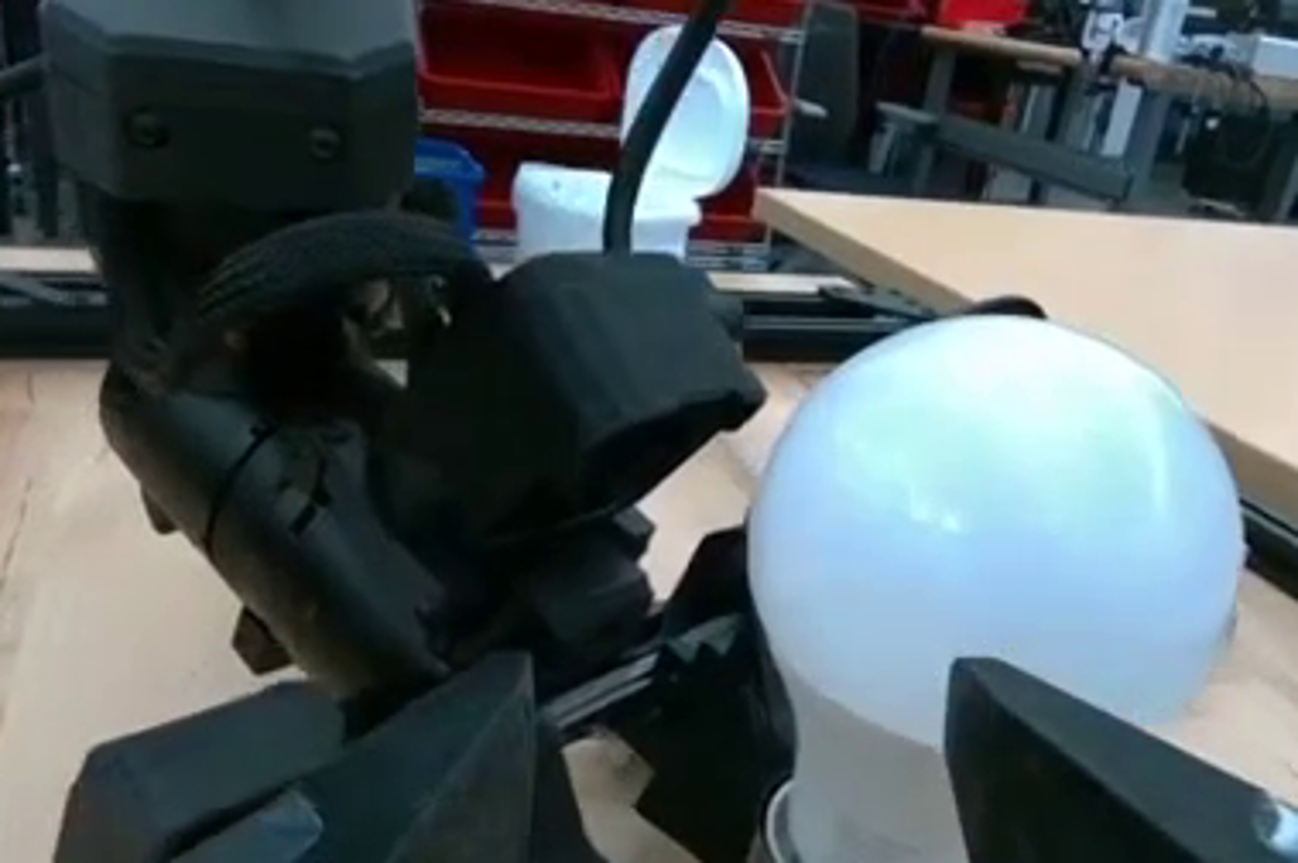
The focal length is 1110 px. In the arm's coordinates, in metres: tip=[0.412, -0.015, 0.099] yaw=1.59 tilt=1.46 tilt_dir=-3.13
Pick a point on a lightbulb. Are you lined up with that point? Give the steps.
Lightbulb: at (994, 515)
Where the gripper would land, going straight down: below the picture
Gap right in the picture ≈ 0.032 m
Gap up in the picture ≈ 0.026 m
Picture right, in the arm's axes = (cos(yaw), sin(yaw)) = (cos(1.59), sin(1.59)) = (-0.019, 1.000)
Picture up, in the arm's axes = (-sin(yaw), cos(yaw)) = (-1.000, -0.019)
Move = gap right × picture right + gap up × picture up = 0.032 × (-0.019, 1.000) + 0.026 × (-1.000, -0.019) = (-0.027, 0.032) m
Goal = tip + move = (0.412, -0.015) + (-0.027, 0.032) = (0.385, 0.017) m
Length of the move = √((-0.027)² + 0.032²) = 0.042 m
Lined up (within 0.02 m)? 0.042 ≥ 0.02, so no
